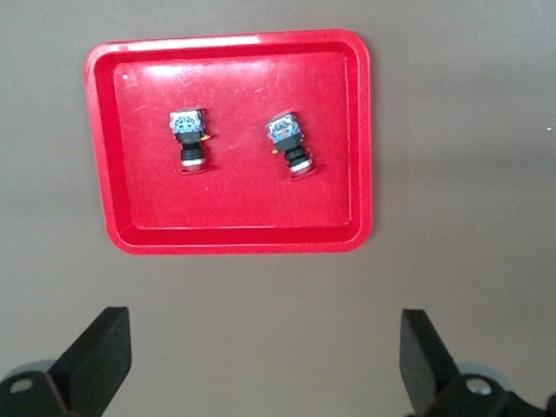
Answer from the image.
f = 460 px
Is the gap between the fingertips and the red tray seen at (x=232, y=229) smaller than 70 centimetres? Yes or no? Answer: yes
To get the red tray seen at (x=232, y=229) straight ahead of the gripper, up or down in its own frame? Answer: down
